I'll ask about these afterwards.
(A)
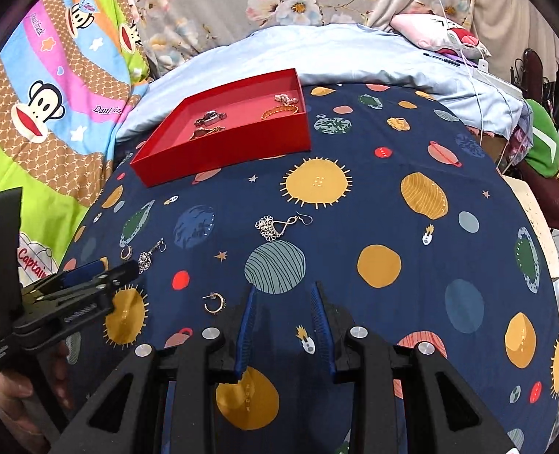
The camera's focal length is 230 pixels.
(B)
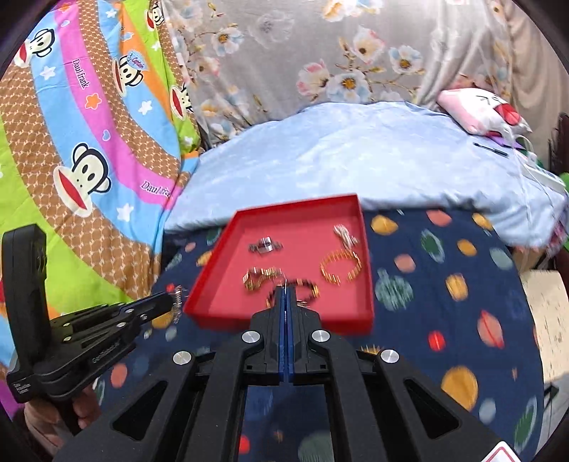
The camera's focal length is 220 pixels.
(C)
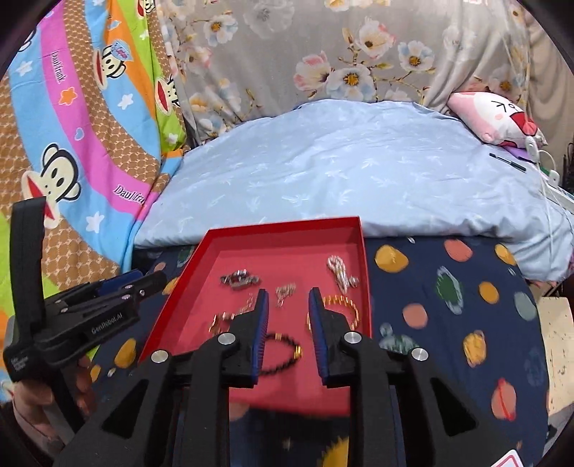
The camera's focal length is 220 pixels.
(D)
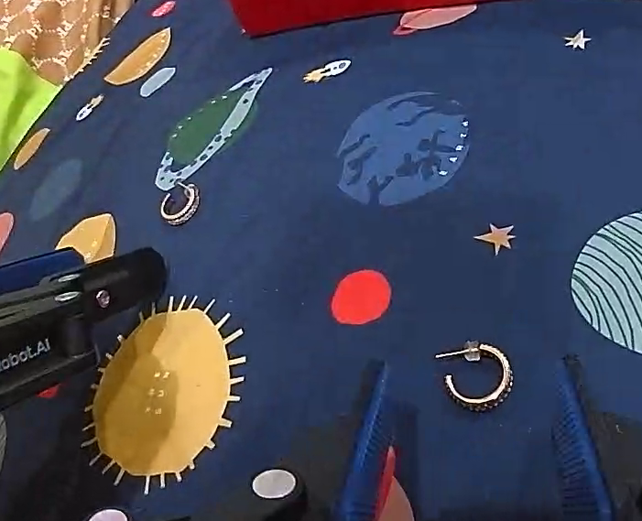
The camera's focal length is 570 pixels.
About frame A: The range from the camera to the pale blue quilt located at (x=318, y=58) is 18.1 inches.
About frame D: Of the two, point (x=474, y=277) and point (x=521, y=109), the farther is point (x=521, y=109).
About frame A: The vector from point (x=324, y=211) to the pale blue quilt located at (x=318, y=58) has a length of 19.7 inches.
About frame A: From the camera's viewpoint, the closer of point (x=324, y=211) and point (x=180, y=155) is point (x=324, y=211).
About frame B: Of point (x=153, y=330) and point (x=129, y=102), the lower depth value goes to point (x=153, y=330).
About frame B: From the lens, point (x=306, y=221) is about 16.7 inches away.
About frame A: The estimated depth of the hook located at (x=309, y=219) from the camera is 7.7 inches.
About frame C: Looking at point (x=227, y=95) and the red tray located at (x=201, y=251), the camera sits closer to the red tray located at (x=201, y=251).
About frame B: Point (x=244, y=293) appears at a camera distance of 13.0 inches.
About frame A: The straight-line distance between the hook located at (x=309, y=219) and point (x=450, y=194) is 5.8 inches.
